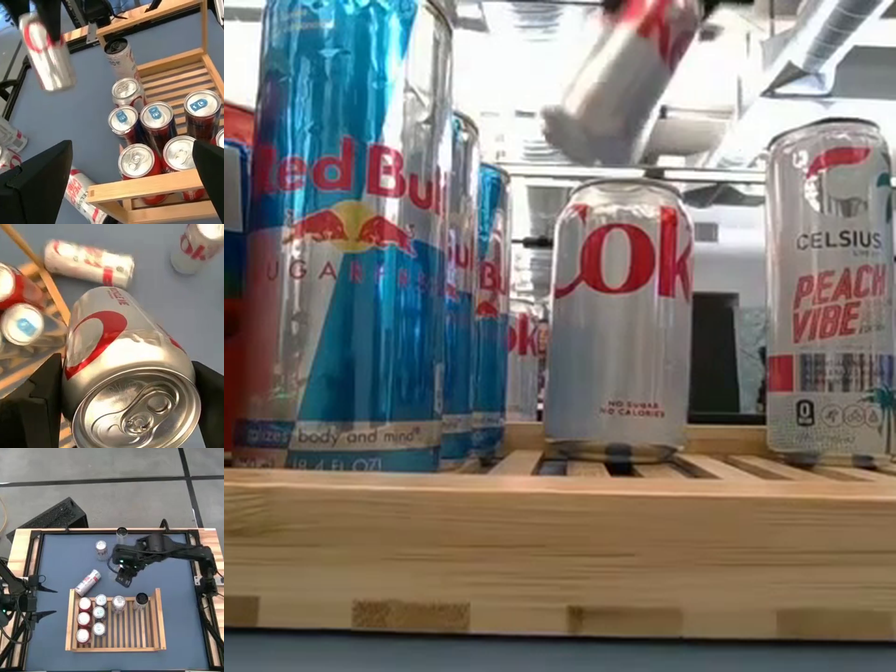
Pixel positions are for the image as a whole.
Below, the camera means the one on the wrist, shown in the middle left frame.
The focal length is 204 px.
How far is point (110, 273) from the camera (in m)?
0.341
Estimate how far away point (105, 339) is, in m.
0.082
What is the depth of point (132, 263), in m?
0.345
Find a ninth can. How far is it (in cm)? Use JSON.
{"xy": [126, 386], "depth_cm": 7.7}
